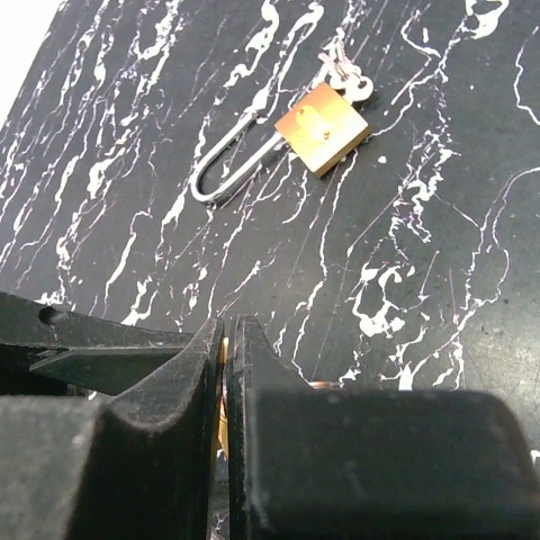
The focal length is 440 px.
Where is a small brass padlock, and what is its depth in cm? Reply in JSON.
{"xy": [323, 126], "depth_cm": 28.6}
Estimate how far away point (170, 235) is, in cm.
35.6
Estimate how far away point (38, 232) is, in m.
0.466
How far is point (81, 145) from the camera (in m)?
0.468
